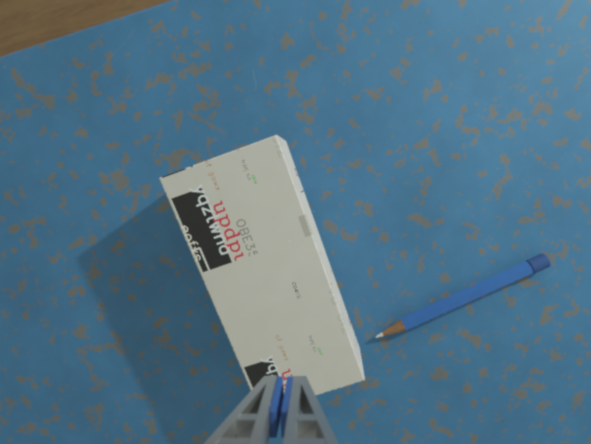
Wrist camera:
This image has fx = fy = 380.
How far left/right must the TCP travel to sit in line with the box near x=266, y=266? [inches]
Maybe 0.9 in left.
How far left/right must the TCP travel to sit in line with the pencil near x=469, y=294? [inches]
Maybe 4.4 in right.
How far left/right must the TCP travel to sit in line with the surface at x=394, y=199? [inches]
Maybe 2.3 in right.
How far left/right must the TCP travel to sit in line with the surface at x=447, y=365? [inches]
Maybe 4.1 in right.
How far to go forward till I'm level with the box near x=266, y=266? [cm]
Looks like 11.6 cm.
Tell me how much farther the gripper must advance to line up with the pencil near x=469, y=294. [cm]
It's 15.1 cm.
